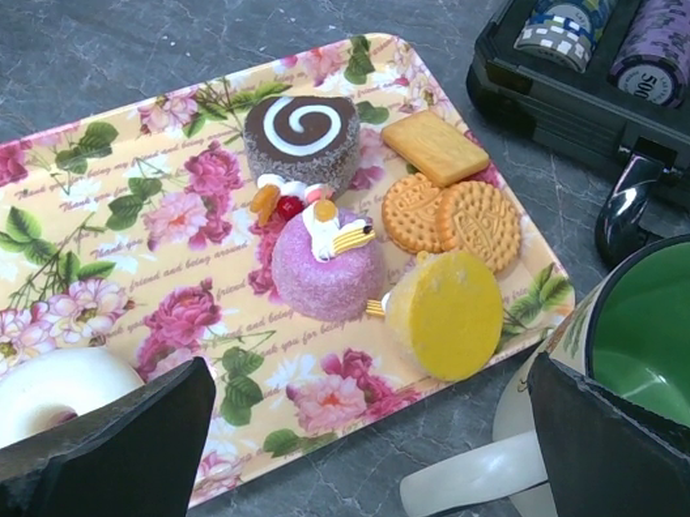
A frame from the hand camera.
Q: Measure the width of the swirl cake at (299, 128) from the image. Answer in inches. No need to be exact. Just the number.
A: 2
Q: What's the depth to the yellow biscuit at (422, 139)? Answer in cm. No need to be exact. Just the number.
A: 31
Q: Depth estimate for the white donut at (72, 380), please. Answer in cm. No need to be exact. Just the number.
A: 23
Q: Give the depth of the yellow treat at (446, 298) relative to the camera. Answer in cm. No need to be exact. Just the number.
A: 24
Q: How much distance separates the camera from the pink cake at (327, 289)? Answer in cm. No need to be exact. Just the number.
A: 26
